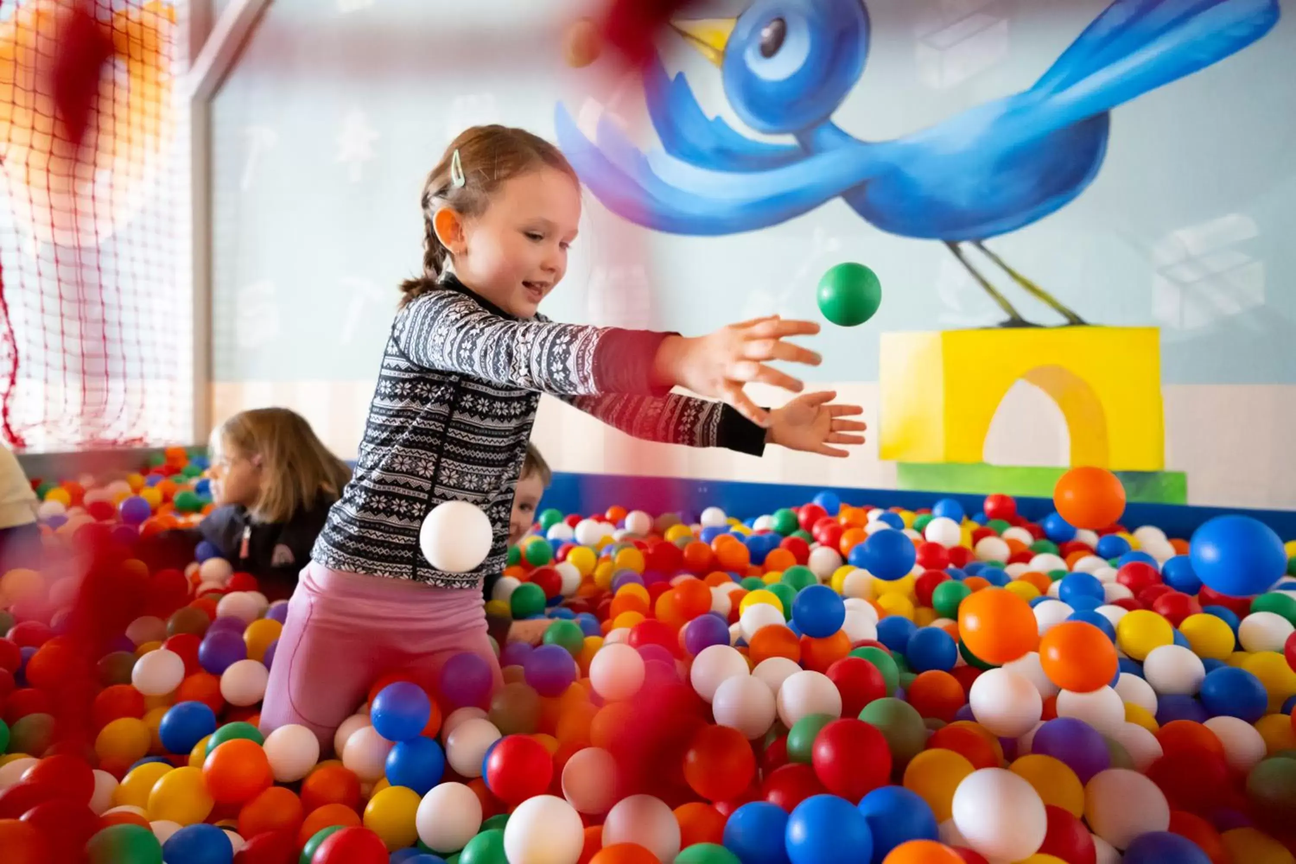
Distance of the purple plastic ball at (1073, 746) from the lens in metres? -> 1.027 metres
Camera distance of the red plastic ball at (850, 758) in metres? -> 0.976 metres
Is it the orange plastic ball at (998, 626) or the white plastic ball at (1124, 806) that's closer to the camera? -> the white plastic ball
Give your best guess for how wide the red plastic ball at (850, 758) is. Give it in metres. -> 0.063 metres
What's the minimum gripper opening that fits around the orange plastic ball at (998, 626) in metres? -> 0.065 metres
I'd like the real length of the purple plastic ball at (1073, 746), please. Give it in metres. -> 0.066 metres
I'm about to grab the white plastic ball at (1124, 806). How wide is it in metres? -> 0.068 metres
